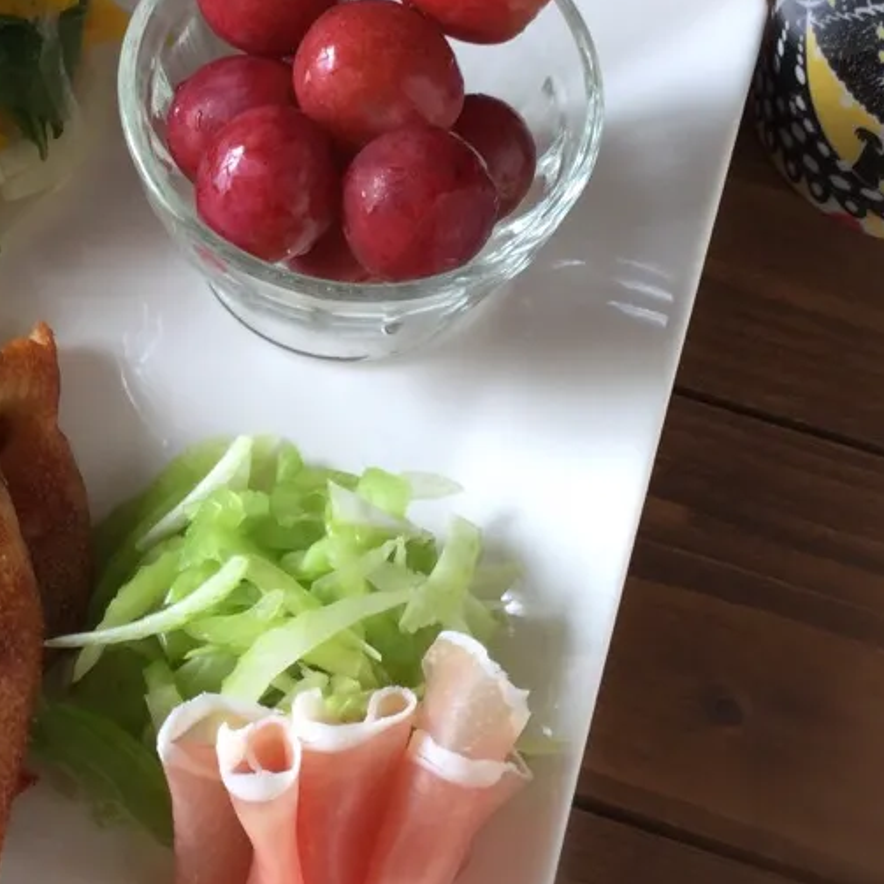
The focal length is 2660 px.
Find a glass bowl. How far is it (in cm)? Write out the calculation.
Position in the image: (331, 303)
Edge pixels: (123, 120), (587, 176)
Span in pixels = sqrt((587 - 123)^2 + (176 - 120)^2) = 467 px
Physical span ≈ 8.6 cm
Depth = focal length * physical span / span in pixels = 2660 * 8.6 / 467 = 49.0 cm
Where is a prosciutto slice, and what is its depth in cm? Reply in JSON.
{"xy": [434, 807], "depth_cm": 43.5}
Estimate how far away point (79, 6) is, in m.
0.515
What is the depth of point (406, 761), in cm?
43.9
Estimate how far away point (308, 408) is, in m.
0.494
